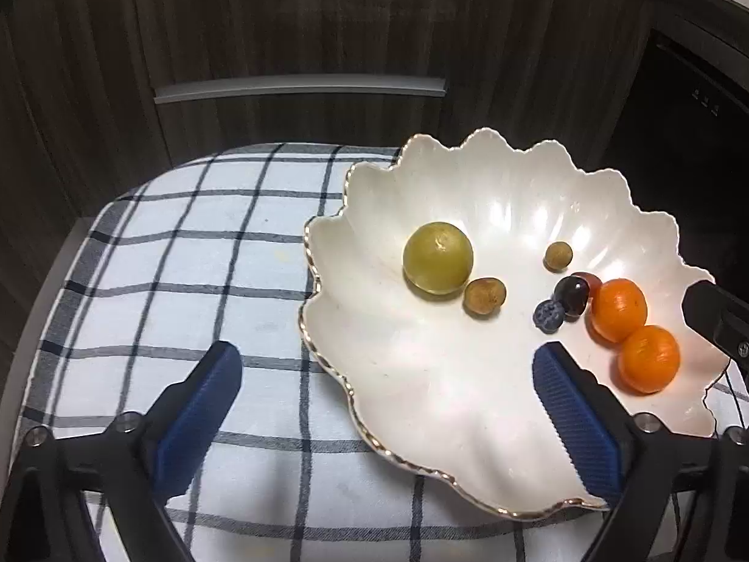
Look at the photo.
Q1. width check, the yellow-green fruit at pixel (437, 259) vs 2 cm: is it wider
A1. Yes

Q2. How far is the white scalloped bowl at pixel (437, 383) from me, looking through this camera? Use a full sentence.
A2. The distance between the camera and the white scalloped bowl at pixel (437, 383) comes out to 21.3 cm.

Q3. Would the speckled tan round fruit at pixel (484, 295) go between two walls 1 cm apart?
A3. No

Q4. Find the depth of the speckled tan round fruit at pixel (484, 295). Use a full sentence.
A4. The distance between the camera and the speckled tan round fruit at pixel (484, 295) comes out to 23.3 cm.

